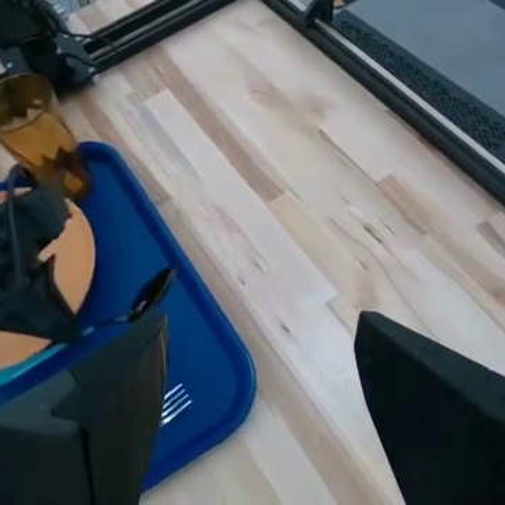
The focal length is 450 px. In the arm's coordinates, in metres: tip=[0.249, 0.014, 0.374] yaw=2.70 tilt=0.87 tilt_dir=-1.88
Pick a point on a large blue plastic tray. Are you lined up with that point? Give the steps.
Large blue plastic tray: pixel (211, 365)
Spot straight below the gripper: (293, 461)
Gap right in the image ≈ -0.084 m
Gap up in the image ≈ 0.098 m
Image right, in the arm's axes = (cos(yaw), sin(yaw)) = (cos(2.70), sin(2.70)) = (-0.904, 0.427)
Image up, in the arm's axes = (-sin(yaw), cos(yaw)) = (-0.427, -0.904)
Move = gap right · image right + gap up · image up = -0.084 · (-0.904, 0.427) + 0.098 · (-0.427, -0.904) = (0.034, -0.124) m
Target = tip + move = (0.249, 0.014) + (0.034, -0.124) = (0.283, -0.110) m
Length of the move = √(0.034² + (-0.124)²) = 0.129 m
Lined up (within 0.02 m)? 0.129 ≥ 0.02, so no
